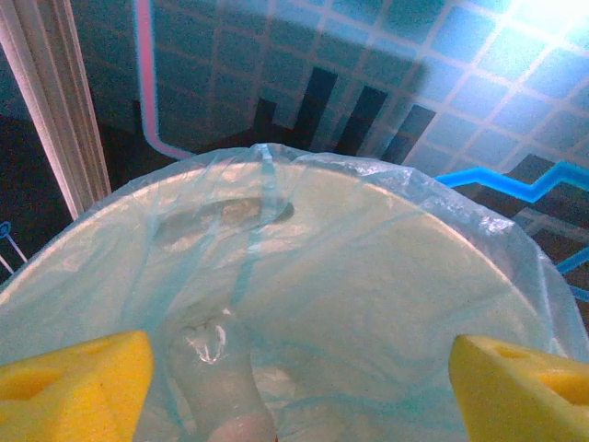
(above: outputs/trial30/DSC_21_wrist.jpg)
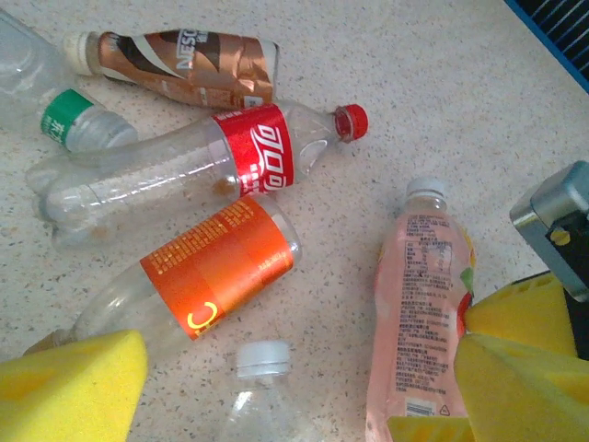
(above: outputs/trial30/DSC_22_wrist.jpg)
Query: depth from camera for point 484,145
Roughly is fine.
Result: 0.39 metres from the camera.
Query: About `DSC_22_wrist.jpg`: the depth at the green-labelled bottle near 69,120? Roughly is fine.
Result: The depth is 0.23 metres.
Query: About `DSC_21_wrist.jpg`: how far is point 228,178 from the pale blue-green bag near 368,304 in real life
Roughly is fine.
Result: 0.14 metres
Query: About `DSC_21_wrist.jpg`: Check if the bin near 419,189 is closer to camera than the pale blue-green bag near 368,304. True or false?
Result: True
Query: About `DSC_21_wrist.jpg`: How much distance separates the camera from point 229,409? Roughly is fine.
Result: Close to 0.27 metres.
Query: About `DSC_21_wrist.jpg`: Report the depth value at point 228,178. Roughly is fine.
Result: 0.19 metres.
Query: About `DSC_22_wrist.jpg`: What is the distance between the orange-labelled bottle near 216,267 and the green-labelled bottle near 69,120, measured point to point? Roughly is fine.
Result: Best guess: 0.14 metres.
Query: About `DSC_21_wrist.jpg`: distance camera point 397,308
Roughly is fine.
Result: Looks like 0.24 metres.
